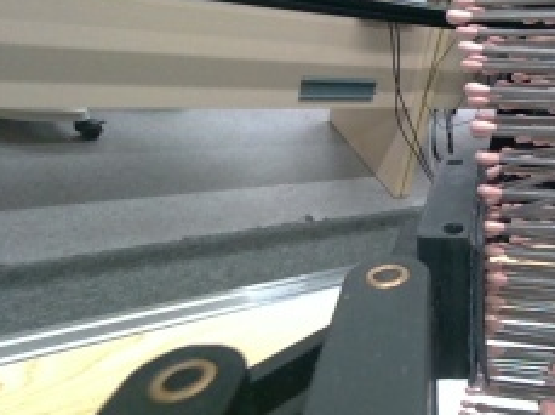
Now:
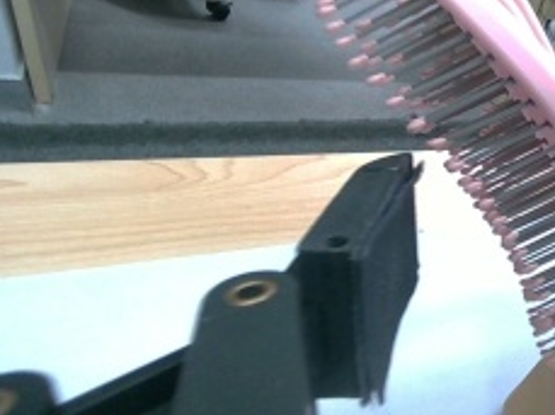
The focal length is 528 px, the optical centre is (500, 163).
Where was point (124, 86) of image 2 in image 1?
out of view
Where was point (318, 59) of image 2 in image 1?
[204, 169]
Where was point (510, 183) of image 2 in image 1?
moved
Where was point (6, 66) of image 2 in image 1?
out of view
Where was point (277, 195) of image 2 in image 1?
[82, 393]
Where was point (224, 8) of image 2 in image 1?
[95, 127]
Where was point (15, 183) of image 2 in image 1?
out of view
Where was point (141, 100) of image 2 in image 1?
out of view
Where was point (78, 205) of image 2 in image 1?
out of view
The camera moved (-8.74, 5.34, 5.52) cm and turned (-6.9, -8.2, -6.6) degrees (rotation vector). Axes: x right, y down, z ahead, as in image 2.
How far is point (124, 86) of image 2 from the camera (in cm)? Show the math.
Match in image 1: out of view, so can't triangulate
Depth by eye ≈ 126.1 cm
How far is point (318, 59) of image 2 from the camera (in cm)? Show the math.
Match in image 1: (204, 169)
Lens distortion: small
With the camera's turn undone = (204, 169) rotated by (6.9, 8.2, 6.6) degrees = (299, 79)
Disparity in y = 79 - 59 = 20 px
Pixels from centre = 79 - 163 = -84 px
Depth = (focal length * move down - pixels from centre * move ahead) / disparity = (528 * 5.34 - (-84) * 5.52) / 20 = (2819.52 - (-463.68)) / 20 = 3283.2 / 20 = 164.2 cm
